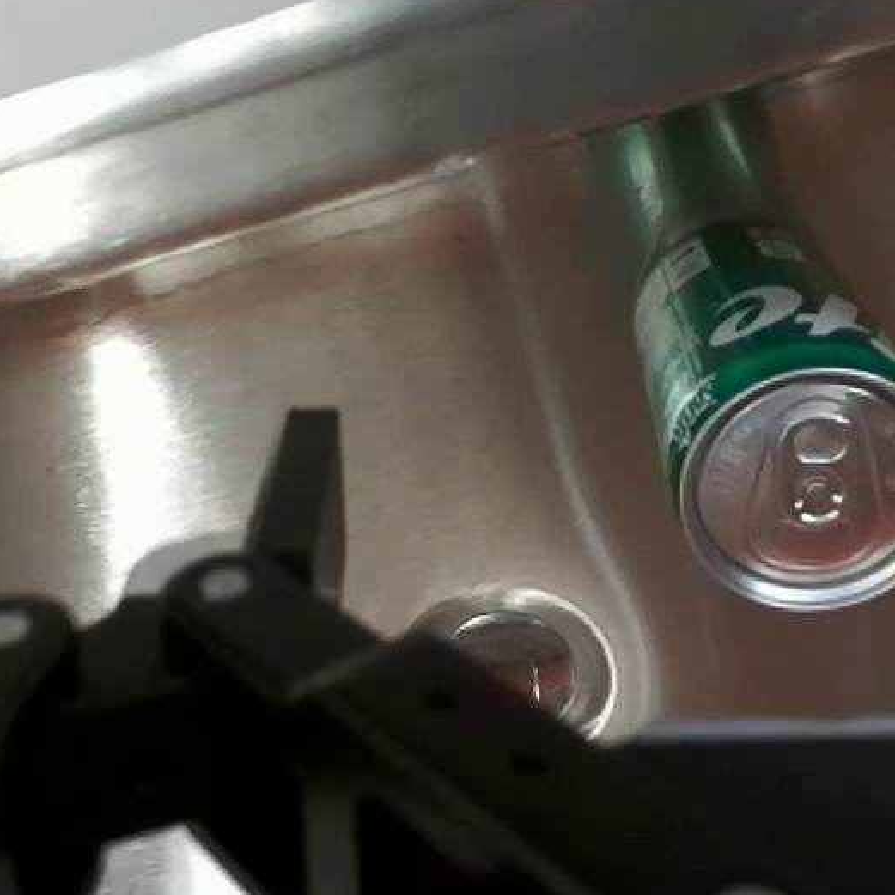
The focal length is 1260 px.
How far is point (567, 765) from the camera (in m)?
0.086
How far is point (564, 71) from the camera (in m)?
0.196
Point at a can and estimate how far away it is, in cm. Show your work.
Location: (794, 406)
Edges: (648, 396), (870, 322)
Size in the image = √((870 - 648)² + (396 - 322)²) = 234 px
Real size ≈ 5.2 cm
Depth = focal length · real size / size in the image = 1260 · 5.2 / 234 = 28.0 cm
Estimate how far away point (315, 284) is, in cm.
34.1
